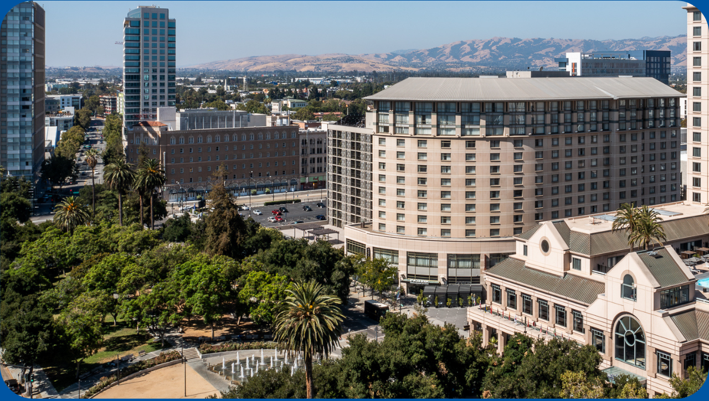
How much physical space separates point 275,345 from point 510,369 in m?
29.0

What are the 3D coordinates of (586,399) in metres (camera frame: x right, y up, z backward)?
(15.13, -12.98, -42.72)

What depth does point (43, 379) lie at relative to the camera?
6462 centimetres

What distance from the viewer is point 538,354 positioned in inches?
1991

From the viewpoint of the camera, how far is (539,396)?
4675 centimetres

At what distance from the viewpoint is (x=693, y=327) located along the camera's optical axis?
5228cm

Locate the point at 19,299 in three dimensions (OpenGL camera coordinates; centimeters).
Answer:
(-3513, -1038, -6856)

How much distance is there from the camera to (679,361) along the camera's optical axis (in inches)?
1976

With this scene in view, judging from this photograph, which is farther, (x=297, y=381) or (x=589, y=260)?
(x=589, y=260)

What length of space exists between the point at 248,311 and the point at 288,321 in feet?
86.5

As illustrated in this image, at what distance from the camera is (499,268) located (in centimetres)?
7000

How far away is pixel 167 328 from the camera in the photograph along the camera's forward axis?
7775 centimetres

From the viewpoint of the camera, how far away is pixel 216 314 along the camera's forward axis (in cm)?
7188

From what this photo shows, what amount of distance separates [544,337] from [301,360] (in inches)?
972

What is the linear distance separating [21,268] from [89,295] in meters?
13.9

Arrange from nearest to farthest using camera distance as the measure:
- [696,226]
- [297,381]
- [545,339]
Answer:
1. [297,381]
2. [545,339]
3. [696,226]

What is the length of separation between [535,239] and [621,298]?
14.1m

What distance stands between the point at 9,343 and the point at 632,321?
55.1 meters

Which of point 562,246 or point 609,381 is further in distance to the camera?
point 562,246

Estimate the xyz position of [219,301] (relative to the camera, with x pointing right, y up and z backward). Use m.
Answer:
(-15.04, -11.24, -73.00)

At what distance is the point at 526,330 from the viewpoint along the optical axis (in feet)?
208

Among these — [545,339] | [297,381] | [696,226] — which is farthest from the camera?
[696,226]

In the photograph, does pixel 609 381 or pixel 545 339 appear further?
pixel 545 339
